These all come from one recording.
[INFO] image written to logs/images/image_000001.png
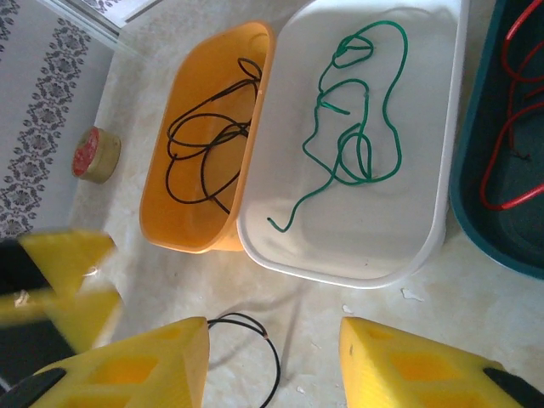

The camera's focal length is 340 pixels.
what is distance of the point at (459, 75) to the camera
205 mm or so.
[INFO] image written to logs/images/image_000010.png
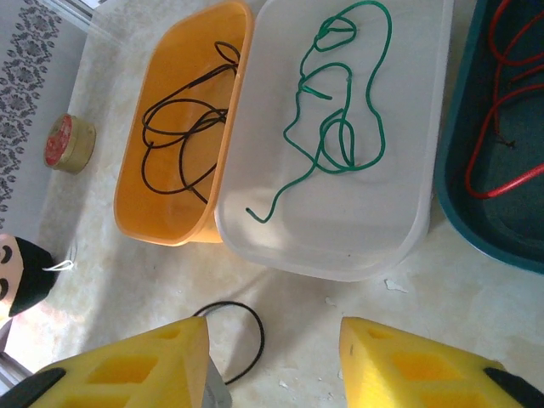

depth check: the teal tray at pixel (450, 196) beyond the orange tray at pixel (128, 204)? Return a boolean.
false
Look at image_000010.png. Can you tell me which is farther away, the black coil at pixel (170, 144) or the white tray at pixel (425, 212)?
The black coil lies farther out.
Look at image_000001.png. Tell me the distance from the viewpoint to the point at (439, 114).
I'd estimate 264 mm.
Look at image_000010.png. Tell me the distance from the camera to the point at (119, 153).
511 mm, roughly.
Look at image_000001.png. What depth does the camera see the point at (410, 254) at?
It's 253 mm away.
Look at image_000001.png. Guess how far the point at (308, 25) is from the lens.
Maybe 312 mm.
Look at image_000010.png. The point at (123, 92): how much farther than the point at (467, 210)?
I'd say 348 mm.
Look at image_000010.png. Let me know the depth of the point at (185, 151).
Close to 412 mm.
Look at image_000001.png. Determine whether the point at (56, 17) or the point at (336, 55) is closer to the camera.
Going with the point at (336, 55).
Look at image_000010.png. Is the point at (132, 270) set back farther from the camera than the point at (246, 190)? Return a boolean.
true
